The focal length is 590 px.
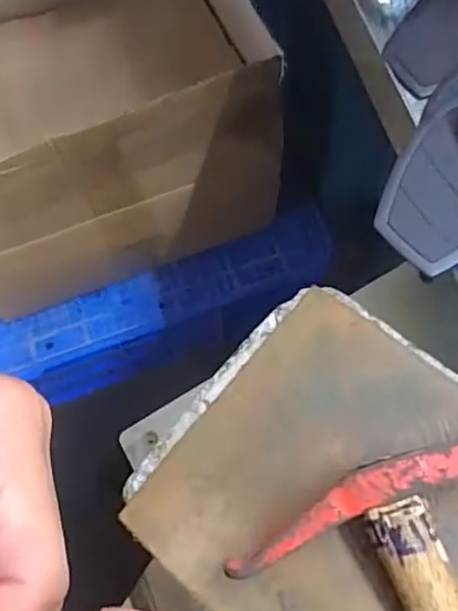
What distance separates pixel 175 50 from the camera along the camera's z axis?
745 mm

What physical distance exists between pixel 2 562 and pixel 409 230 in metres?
0.290

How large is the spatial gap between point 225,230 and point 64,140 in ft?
1.060

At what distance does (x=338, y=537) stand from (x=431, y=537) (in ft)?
0.131

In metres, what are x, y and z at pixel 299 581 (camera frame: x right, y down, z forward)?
(0.031, 0.119, 0.266)

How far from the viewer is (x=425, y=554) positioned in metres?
0.248

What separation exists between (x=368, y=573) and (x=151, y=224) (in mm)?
585

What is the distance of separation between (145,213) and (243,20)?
10.60 inches

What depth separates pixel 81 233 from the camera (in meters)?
0.745

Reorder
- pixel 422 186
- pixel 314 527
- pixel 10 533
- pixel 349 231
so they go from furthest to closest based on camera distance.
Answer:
pixel 349 231
pixel 422 186
pixel 314 527
pixel 10 533

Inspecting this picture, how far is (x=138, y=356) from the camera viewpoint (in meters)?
0.898

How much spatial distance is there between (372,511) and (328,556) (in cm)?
3.3

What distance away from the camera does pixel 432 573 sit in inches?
9.69

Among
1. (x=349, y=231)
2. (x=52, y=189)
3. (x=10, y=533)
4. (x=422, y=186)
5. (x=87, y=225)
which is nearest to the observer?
(x=10, y=533)

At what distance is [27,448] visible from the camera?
153mm

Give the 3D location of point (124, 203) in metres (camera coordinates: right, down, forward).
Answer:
(-0.131, -0.128, 0.732)

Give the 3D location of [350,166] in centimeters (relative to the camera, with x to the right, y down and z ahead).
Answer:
(18.2, -21.0, 88.5)

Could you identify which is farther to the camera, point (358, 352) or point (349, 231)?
point (349, 231)

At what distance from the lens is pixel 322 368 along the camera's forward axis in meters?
0.299

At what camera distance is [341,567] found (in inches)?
10.54

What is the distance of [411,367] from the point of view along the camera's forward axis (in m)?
0.300

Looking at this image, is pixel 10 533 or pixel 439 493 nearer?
pixel 10 533

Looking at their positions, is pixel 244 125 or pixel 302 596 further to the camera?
pixel 244 125
